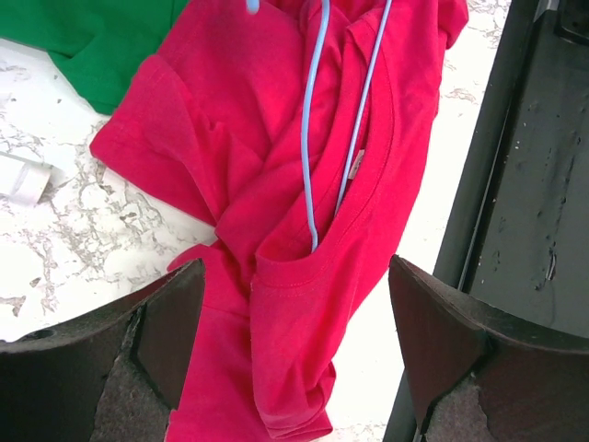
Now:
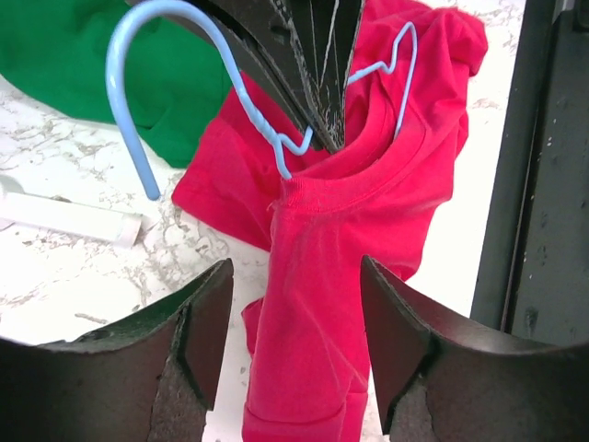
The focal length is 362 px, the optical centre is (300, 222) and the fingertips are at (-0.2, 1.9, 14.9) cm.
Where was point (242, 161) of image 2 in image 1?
[184, 112]
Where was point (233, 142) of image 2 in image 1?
[174, 88]
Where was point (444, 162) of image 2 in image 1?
[421, 149]
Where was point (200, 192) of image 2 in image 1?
[128, 145]
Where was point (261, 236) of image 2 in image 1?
[204, 206]
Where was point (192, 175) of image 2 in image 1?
[119, 123]
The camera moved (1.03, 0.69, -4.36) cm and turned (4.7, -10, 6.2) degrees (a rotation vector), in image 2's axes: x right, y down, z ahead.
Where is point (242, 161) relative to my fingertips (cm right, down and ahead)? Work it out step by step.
Match in image 1: (184, 112)
Lens distortion: small
With the camera's turn undone = (184, 112) rotated by (-4.7, 10, -6.2) degrees = (243, 156)
Shift in y = 156 - 161 = -5 px, too small to triangulate
Estimated depth ≈ 34.8 cm
Right of the camera = (x - centre x) · depth / focal length = (242 - 300) · 34.8 / 362 = -5.6 cm
Down from the camera = (y - centre y) · depth / focal length = (161 - 222) · 34.8 / 362 = -5.9 cm
Offset = (right, down, depth) - fingertips = (-5.6, -5.9, 34.8) - (-0.2, 1.9, 14.9) = (-5.4, -7.8, 19.9) cm
Is that point where the fingertips would close? no
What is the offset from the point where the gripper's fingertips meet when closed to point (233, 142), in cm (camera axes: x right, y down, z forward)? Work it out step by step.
Match in image 1: (174, 88)
Lens distortion: small
With the camera's turn undone = (174, 88) rotated by (-4.7, 10, -6.2) degrees = (232, 136)
Shift in y = 136 - 142 = -6 px, too small to triangulate
Estimated depth ≈ 35.6 cm
Right of the camera = (x - centre x) · depth / focal length = (233 - 300) · 35.6 / 362 = -6.6 cm
Down from the camera = (y - centre y) · depth / focal length = (142 - 222) · 35.6 / 362 = -7.9 cm
Offset = (right, down, depth) - fingertips = (-6.6, -7.9, 35.6) - (-0.2, 1.9, 14.9) = (-6.4, -9.8, 20.7) cm
Is that point where the fingertips would close? no
